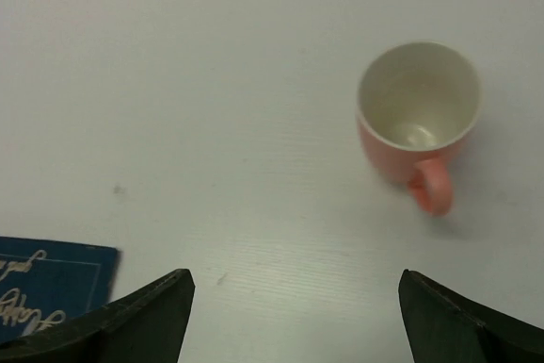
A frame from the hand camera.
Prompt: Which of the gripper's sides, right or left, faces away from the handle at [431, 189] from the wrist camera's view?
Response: left

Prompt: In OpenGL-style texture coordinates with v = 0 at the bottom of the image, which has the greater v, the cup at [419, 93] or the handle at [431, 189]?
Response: the cup

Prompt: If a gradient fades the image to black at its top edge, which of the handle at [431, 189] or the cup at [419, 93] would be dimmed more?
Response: the cup

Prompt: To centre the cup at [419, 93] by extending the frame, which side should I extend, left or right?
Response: right

